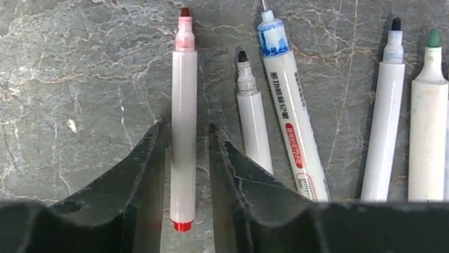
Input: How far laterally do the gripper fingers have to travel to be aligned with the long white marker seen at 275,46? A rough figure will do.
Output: right 3 cm
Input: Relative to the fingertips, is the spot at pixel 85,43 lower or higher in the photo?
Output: higher
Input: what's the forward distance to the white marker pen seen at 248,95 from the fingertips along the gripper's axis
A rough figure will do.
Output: 1 cm
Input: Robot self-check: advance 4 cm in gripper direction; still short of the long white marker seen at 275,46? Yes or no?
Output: no
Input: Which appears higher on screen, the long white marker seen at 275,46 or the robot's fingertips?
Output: the long white marker seen at 275,46
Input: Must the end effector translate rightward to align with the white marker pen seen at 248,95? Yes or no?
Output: yes
